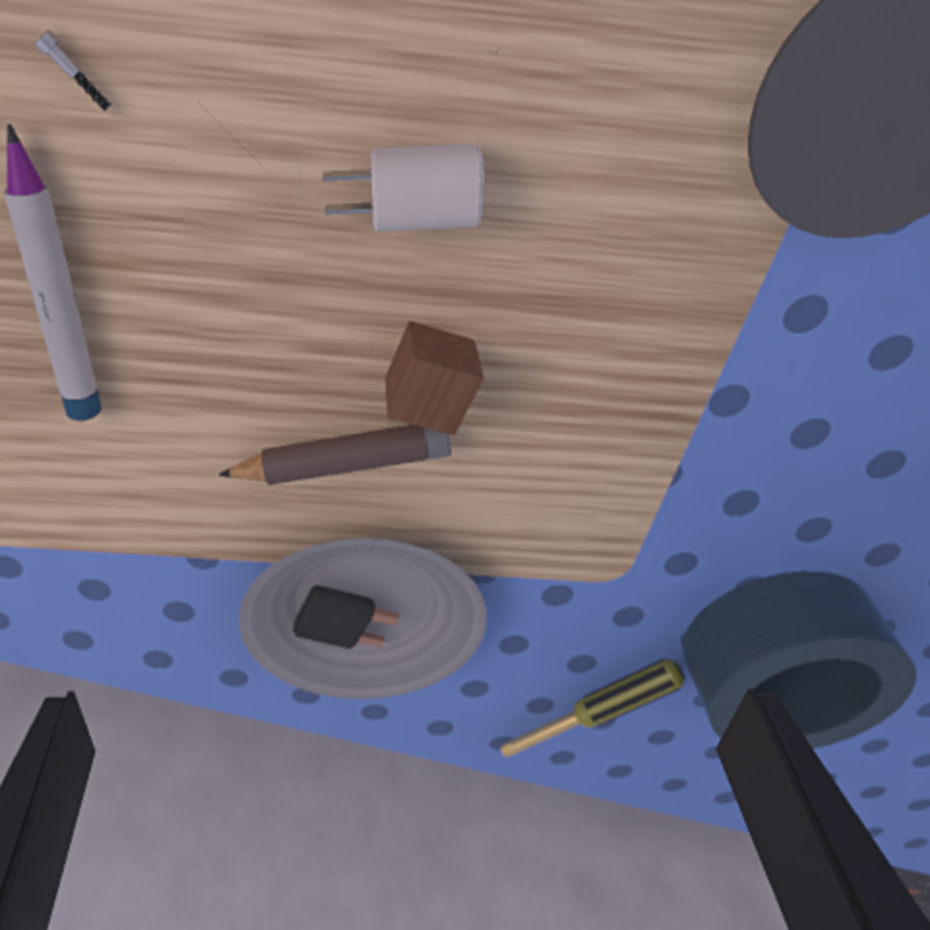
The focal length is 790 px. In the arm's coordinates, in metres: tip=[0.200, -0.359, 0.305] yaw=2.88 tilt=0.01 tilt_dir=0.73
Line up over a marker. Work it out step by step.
Marker: at (343, 454)
Where the gripper would land: (374, 196)
Gap right in the picture ≈ -0.011 m
Gap up in the picture ≈ -0.127 m
Picture right, in the arm's axes = (cos(yaw), sin(yaw)) = (cos(2.88), sin(2.88)) = (-0.966, 0.259)
Picture up, in the arm's axes = (-sin(yaw), cos(yaw)) = (-0.259, -0.966)
Move = gap right × picture right + gap up × picture up = -0.011 × (-0.966, 0.259) + (-0.127) × (-0.259, -0.966) = (0.044, 0.120) m
New position = tip + move = (0.200, -0.359) + (0.044, 0.120) = (0.244, -0.239) m
Distance to move = √(0.044² + 0.120²) = 0.128 m
Lined up before moving (within 0.02 m)? 0.128 ≥ 0.02, so no
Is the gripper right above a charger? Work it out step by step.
Charger: at (419, 186)
Where the gripper would land: (374, 196)
Gap right in the picture ≈ 0.015 m
Gap up in the picture ≈ 0.004 m
Picture right, in the arm's axes = (cos(yaw), sin(yaw)) = (cos(2.88), sin(2.88)) = (-0.966, 0.259)
Picture up, in the arm's axes = (-sin(yaw), cos(yaw)) = (-0.259, -0.966)
Move = gap right × picture right + gap up × picture up = 0.015 × (-0.966, 0.259) + 0.004 × (-0.259, -0.966) = (-0.016, 0.000) m
New position = tip + move = (0.200, -0.359) + (-0.016, 0.000) = (0.184, -0.359) m
Distance to move = √((-0.016)² + 0.000²) = 0.016 m
Lined up (within 0.02 m)? 0.016 < 0.02, so yes
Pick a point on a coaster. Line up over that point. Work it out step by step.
Coaster: at (868, 115)
Where the gripper would land: (374, 196)
Gap right in the picture ≈ 0.182 m
Gap up in the picture ≈ 0.023 m
Picture right, in the arm's axes = (cos(yaw), sin(yaw)) = (cos(2.88), sin(2.88)) = (-0.966, 0.259)
Picture up, in the arm's axes = (-sin(yaw), cos(yaw)) = (-0.259, -0.966)
Move = gap right × picture right + gap up × picture up = 0.182 × (-0.966, 0.259) + 0.023 × (-0.259, -0.966) = (-0.182, 0.025) m
New position = tip + move = (0.200, -0.359) + (-0.182, 0.025) = (0.018, -0.334) m
Distance to move = √((-0.182)² + 0.025²) = 0.184 m
Lined up before moving (within 0.02 m)? 0.184 ≥ 0.02, so no
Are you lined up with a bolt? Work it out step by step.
Bolt: at (68, 66)
Where the gripper would land: (374, 196)
Gap right in the picture ≈ -0.107 m
Gap up in the picture ≈ 0.038 m
Picture right, in the arm's axes = (cos(yaw), sin(yaw)) = (cos(2.88), sin(2.88)) = (-0.966, 0.259)
Picture up, in the arm's axes = (-sin(yaw), cos(yaw)) = (-0.259, -0.966)
Move = gap right × picture right + gap up × picture up = -0.107 × (-0.966, 0.259) + 0.038 × (-0.259, -0.966) = (0.094, -0.064) m
New position = tip + move = (0.200, -0.359) + (0.094, -0.064) = (0.294, -0.423) m
Distance to move = √(0.094² + (-0.064)²) = 0.114 m
Lined up (within 0.02 m)? 0.114 ≥ 0.02, so no
